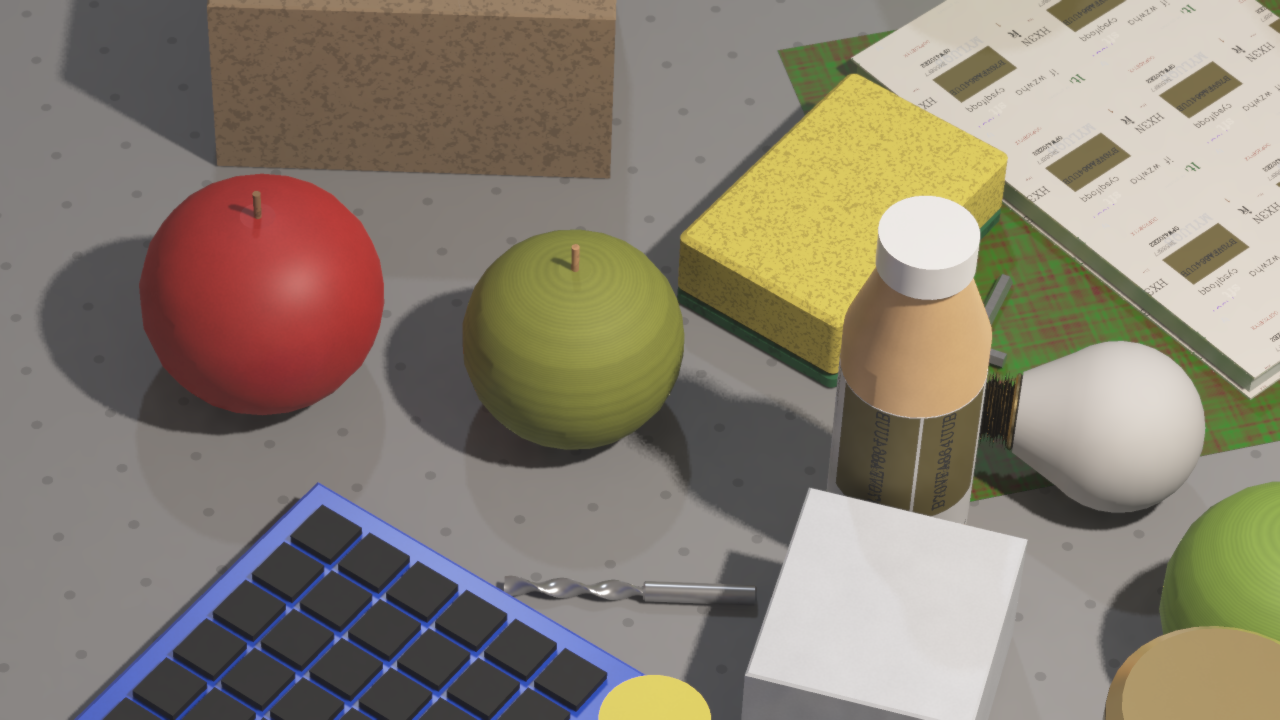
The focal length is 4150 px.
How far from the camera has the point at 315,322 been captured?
130.9 centimetres

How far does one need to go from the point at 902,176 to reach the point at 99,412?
10.94 inches

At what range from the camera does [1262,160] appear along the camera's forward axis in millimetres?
1431

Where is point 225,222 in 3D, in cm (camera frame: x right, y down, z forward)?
(-13.1, -4.3, 131.4)

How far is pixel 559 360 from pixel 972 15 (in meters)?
0.256

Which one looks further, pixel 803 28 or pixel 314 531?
pixel 803 28

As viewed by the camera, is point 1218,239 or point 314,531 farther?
point 1218,239

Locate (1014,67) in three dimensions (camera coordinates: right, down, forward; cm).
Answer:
(13.1, -10.3, 145.8)

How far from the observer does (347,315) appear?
1316mm

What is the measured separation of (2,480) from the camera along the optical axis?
4.374 ft

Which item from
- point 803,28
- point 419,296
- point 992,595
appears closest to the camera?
point 992,595

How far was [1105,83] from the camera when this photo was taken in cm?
145.4

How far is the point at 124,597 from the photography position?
1.303 metres

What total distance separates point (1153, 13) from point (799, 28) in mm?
126

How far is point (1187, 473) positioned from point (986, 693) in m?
0.118

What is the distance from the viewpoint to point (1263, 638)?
1.150 meters

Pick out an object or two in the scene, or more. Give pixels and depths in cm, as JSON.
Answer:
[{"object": "sponge", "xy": [825, 219], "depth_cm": 137.6}, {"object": "bottle", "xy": [914, 366], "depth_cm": 123.7}]

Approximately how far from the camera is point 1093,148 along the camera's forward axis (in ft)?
4.699
